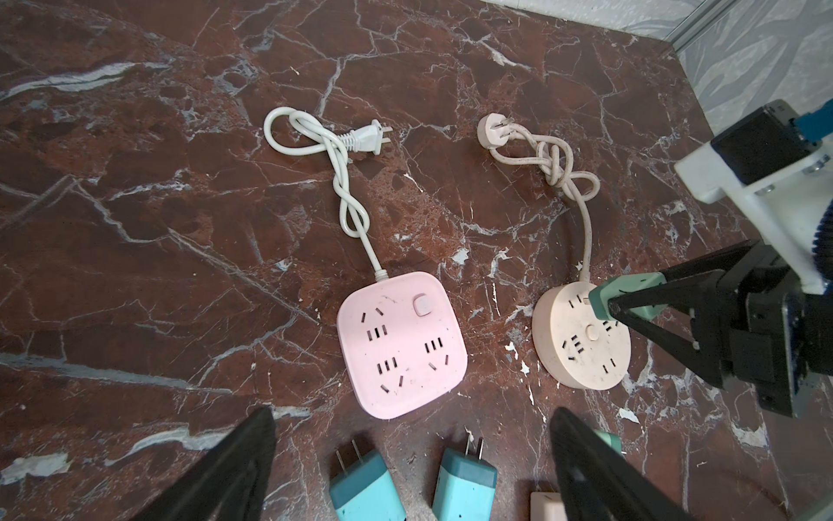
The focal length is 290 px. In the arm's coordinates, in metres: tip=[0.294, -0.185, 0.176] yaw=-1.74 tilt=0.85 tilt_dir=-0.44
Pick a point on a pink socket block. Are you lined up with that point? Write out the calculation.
Pink socket block: pixel (401, 347)
Spot straight below the gripper: (357, 396)
Error right in the picture: about 0.033 m
Error up in the picture: about 0.034 m
Picture right, in the arm's axes = (cos(yaw), sin(yaw)) = (cos(-1.74), sin(-1.74)) = (-0.168, -0.986)
Picture up, in the arm's axes = (-sin(yaw), cos(yaw)) = (0.986, -0.168)
Move = error right * picture right + error up * picture up = 0.033 * (-0.168, -0.986) + 0.034 * (0.986, -0.168) = (0.028, -0.038) m
Goal = tip + move = (0.294, -0.185) + (0.028, -0.038) = (0.322, -0.223) m
Length of the move = sqrt(0.028^2 + (-0.038)^2) = 0.047 m
Lined up (within 0.02 m)? 0.047 >= 0.02, so no
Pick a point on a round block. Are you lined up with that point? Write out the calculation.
Round block: pixel (577, 352)
Spot straight below the gripper: (357, 396)
Error right in the picture: about 0.211 m
Error up in the picture: about 0.033 m
Picture right, in the arm's axes = (cos(yaw), sin(yaw)) = (cos(-1.74), sin(-1.74)) = (-0.168, -0.986)
Picture up, in the arm's axes = (-sin(yaw), cos(yaw)) = (0.986, -0.168)
Move = error right * picture right + error up * picture up = 0.211 * (-0.168, -0.986) + 0.033 * (0.986, -0.168) = (-0.003, -0.214) m
Goal = tip + move = (0.294, -0.185) + (-0.003, -0.214) = (0.291, -0.399) m
Length of the move = sqrt((-0.003)^2 + (-0.214)^2) = 0.214 m
Lined up (within 0.02 m)? 0.214 >= 0.02, so no
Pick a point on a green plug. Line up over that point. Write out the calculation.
Green plug: pixel (603, 298)
Spot straight below the gripper: (357, 396)
Error right in the picture: about 0.201 m
Error up in the picture: about 0.072 m
Picture right, in the arm's axes = (cos(yaw), sin(yaw)) = (cos(-1.74), sin(-1.74)) = (-0.168, -0.986)
Picture up, in the arm's axes = (-sin(yaw), cos(yaw)) = (0.986, -0.168)
Move = error right * picture right + error up * picture up = 0.201 * (-0.168, -0.986) + 0.072 * (0.986, -0.168) = (0.037, -0.210) m
Goal = tip + move = (0.294, -0.185) + (0.037, -0.210) = (0.331, -0.395) m
Length of the move = sqrt(0.037^2 + (-0.210)^2) = 0.213 m
Lined up before moving (within 0.02 m)? 0.213 >= 0.02, so no
